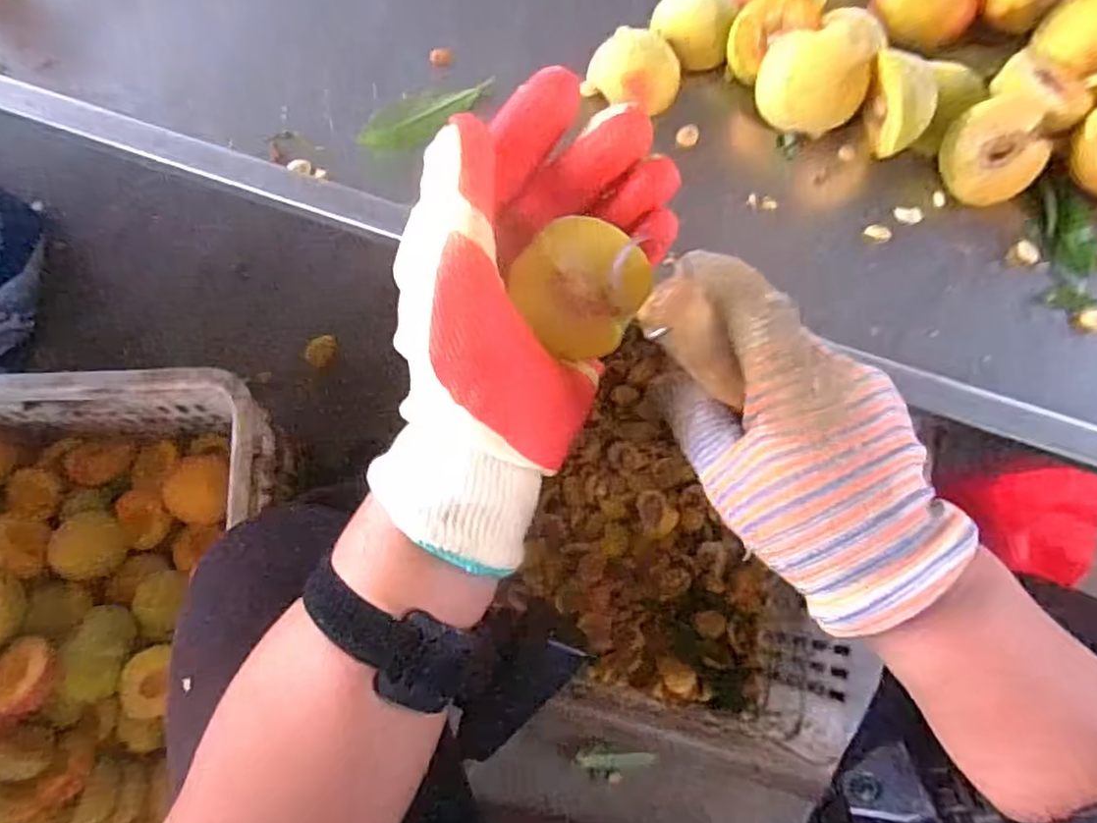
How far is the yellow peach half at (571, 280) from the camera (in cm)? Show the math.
Edges: (535, 336), (632, 239)
True size ~ 6.2 cm
Size in pixels = sqrt((632 - 535)**2 + (336 - 239)**2) = 137 px
Focal length ~ 680 px
Distance from the camera = focal length * true size / size in pixels = 680 * 6.2 / 137 = 30.8 cm
